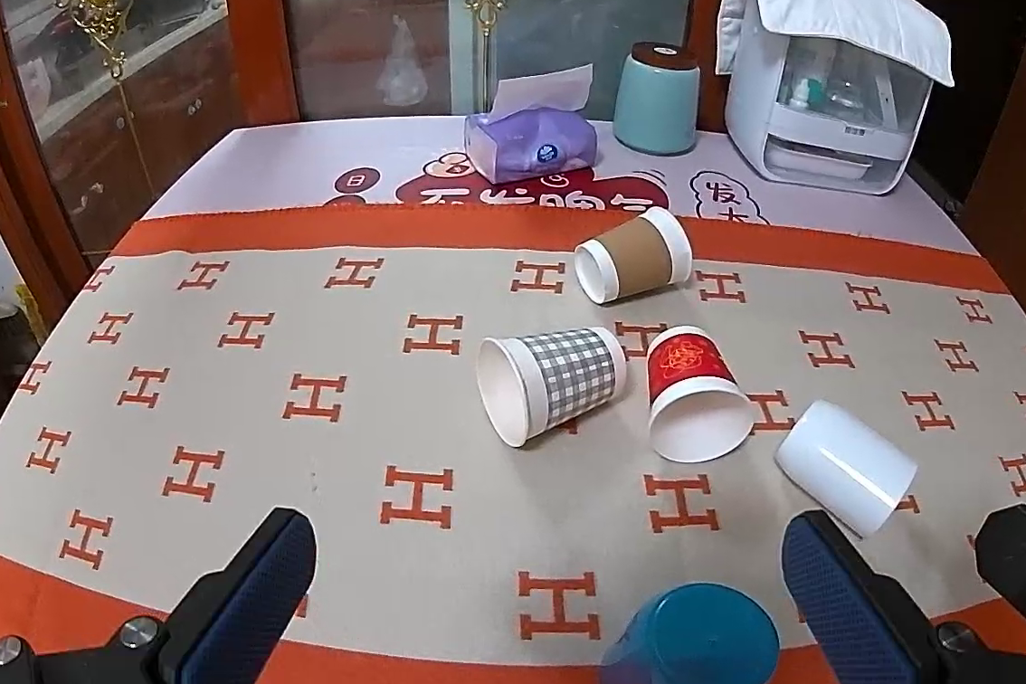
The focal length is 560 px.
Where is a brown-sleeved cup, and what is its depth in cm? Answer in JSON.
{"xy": [642, 256], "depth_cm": 45.1}
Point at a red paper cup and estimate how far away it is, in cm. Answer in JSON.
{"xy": [703, 415], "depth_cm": 36.6}
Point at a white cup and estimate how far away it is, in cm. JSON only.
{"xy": [833, 456], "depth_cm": 32.3}
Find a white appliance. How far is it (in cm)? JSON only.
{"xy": [833, 60], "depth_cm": 55.4}
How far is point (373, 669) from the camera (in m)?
0.266
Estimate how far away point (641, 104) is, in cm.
65.0
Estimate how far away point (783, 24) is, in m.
0.488
